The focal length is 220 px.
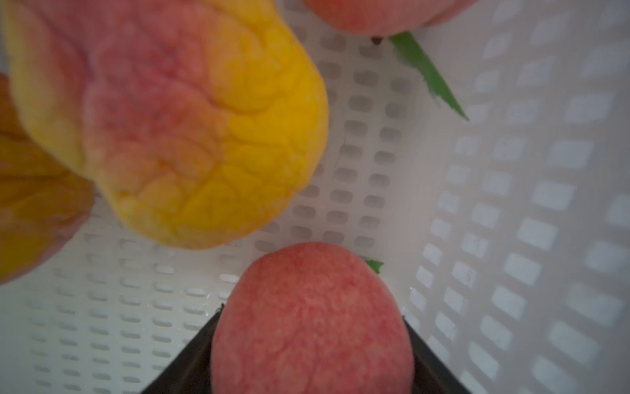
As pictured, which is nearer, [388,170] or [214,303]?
[388,170]

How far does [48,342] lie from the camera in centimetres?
11.5

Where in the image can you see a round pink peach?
(310, 320)

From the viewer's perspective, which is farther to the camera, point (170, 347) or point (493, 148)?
point (170, 347)

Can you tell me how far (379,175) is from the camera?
9.2 centimetres

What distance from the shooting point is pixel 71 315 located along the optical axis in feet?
0.366

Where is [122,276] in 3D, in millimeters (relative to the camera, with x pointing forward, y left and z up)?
(108, 90, -36)

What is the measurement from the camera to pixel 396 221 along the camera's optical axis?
3.75 inches

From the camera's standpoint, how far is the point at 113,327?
0.114m

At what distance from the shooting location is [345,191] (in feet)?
0.318

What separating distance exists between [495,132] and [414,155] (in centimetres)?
2.6

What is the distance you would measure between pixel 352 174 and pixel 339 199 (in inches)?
0.47

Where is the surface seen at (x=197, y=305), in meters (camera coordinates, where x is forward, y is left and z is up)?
(0.113, 0.056, -0.052)

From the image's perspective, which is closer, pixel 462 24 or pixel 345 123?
pixel 462 24

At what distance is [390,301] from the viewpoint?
63 mm

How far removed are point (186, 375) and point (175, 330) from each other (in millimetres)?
73

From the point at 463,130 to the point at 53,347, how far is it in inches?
8.34

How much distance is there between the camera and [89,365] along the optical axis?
11.8cm
